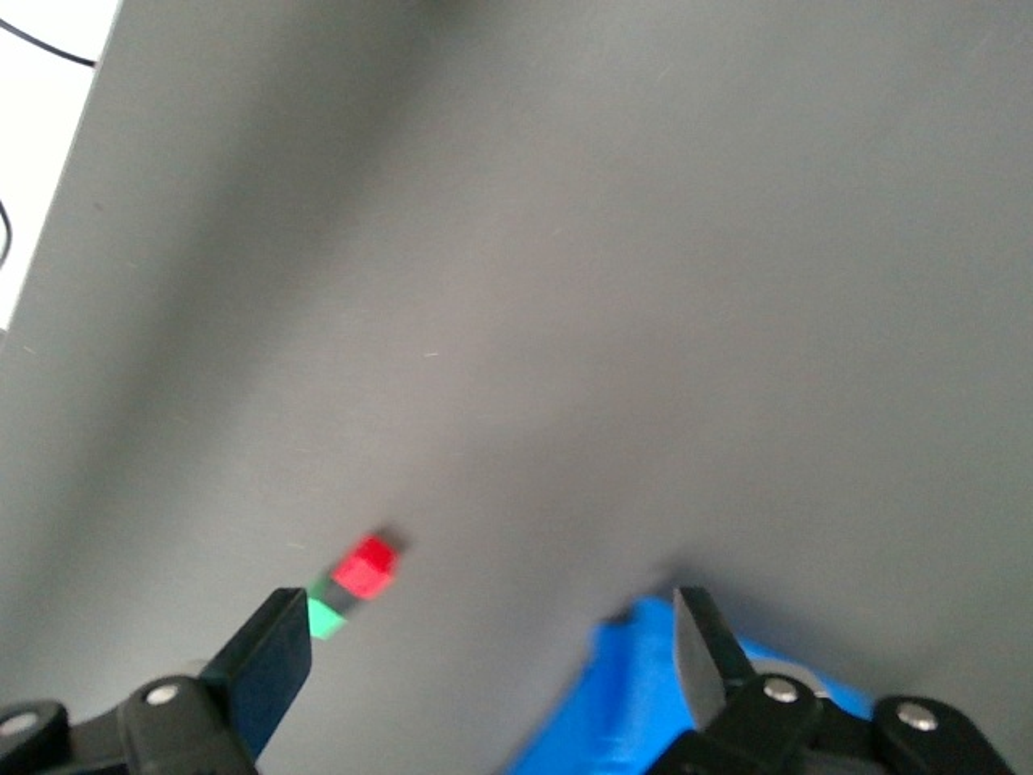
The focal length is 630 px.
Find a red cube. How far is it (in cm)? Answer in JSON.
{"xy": [370, 562], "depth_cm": 55.5}
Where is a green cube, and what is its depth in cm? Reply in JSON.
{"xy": [325, 622], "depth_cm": 59.5}
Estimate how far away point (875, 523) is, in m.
0.564
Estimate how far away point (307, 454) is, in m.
0.540
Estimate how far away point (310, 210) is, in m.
0.467
